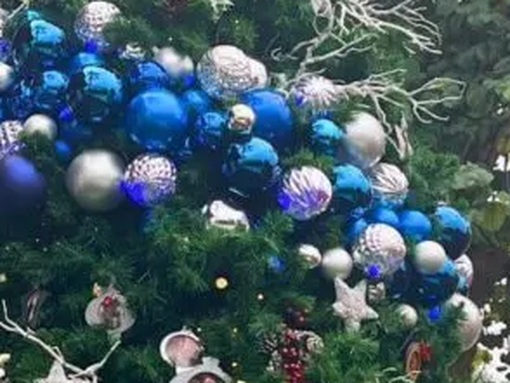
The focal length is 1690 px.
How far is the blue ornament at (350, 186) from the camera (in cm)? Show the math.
Edge pixels: (349, 163), (349, 214)
True size ≈ 14.3 cm
Size in the image = 214 − 163 = 51 px
Depth = focal length × true size / size in the image = 1690 × 14.3 / 51 = 473.9 cm
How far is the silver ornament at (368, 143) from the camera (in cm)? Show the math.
Edge pixels: (364, 112), (364, 167)
True size ≈ 16.1 cm
Size in the image = 167 − 112 = 55 px
Depth = focal length × true size / size in the image = 1690 × 16.1 / 55 = 494.7 cm
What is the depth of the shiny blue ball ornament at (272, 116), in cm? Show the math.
Edge pixels: (263, 89), (280, 152)
True size ≈ 18.3 cm
Size in the image = √((280 − 263)² + (152 − 89)²) = 65 px
Depth = focal length × true size / size in the image = 1690 × 18.3 / 65 = 475.8 cm
